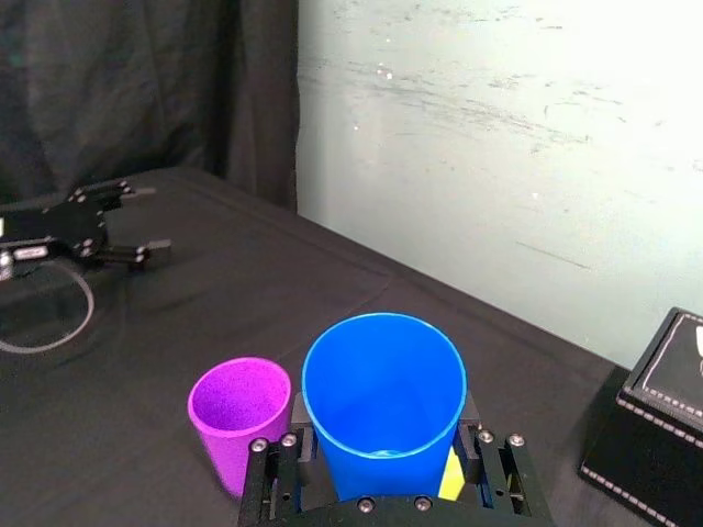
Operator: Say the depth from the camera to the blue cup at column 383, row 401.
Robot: Depth: 198 mm.
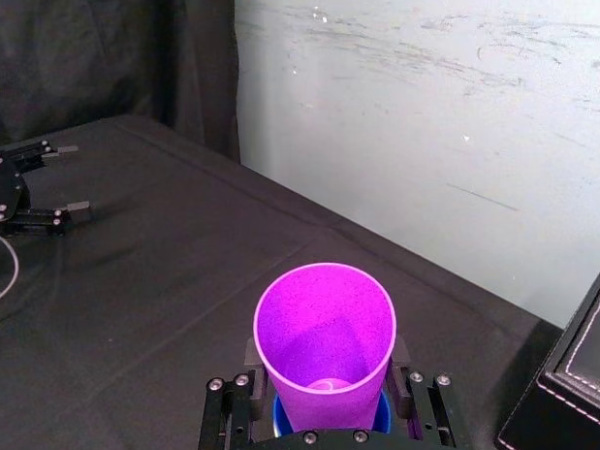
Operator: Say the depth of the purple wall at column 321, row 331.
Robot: Depth: 193 mm.
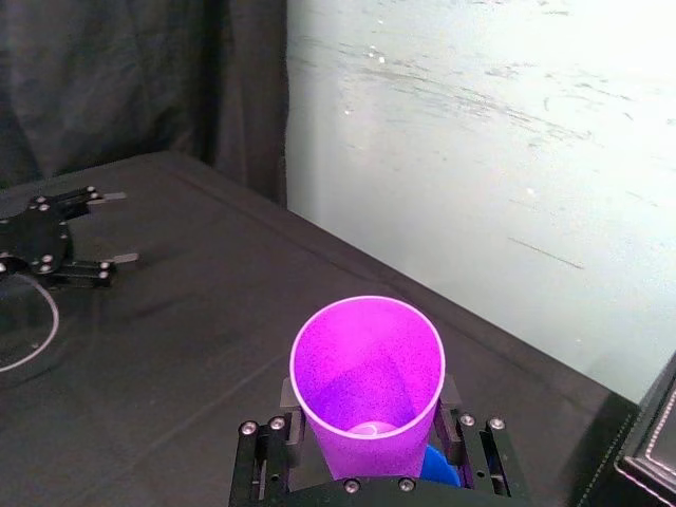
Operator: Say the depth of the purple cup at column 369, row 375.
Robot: Depth: 195 mm.
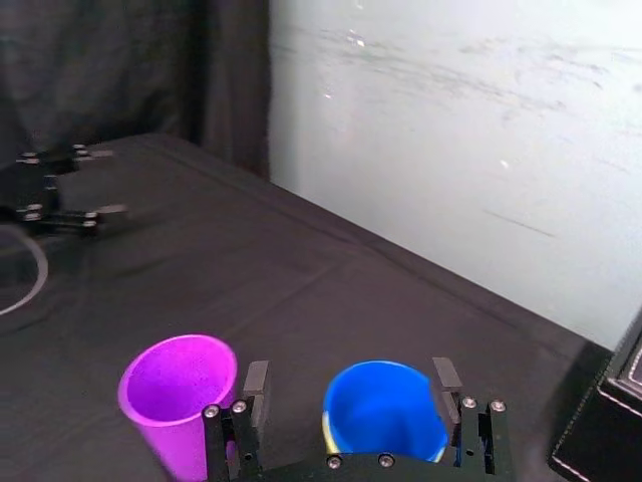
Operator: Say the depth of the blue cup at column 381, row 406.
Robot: Depth: 240 mm.
